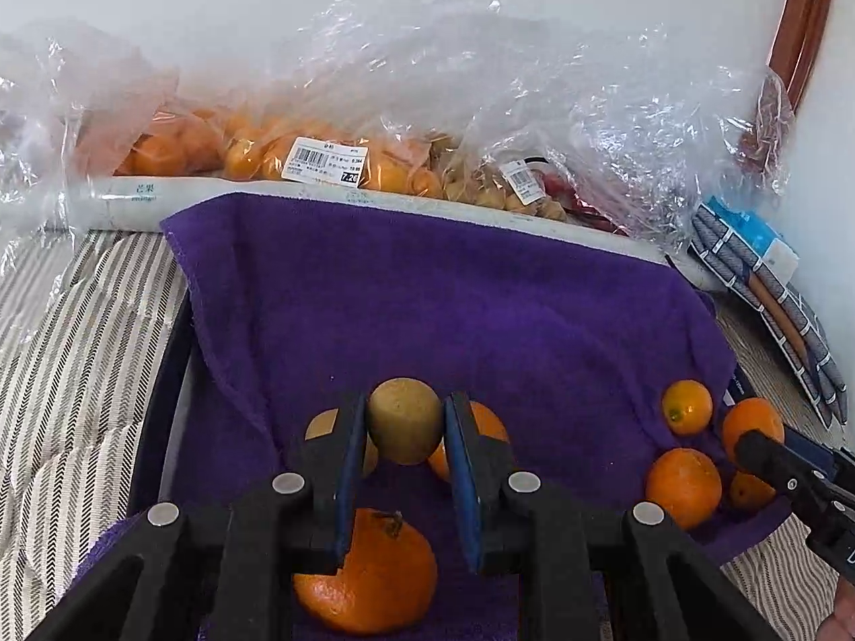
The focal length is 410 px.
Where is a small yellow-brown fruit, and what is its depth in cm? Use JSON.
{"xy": [405, 419], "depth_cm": 11.0}
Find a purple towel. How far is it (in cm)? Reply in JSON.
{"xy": [444, 303], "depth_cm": 22.8}
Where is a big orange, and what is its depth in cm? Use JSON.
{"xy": [370, 579], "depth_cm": 9.0}
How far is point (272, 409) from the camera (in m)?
0.156
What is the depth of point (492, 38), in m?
0.306
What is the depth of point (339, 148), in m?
0.284
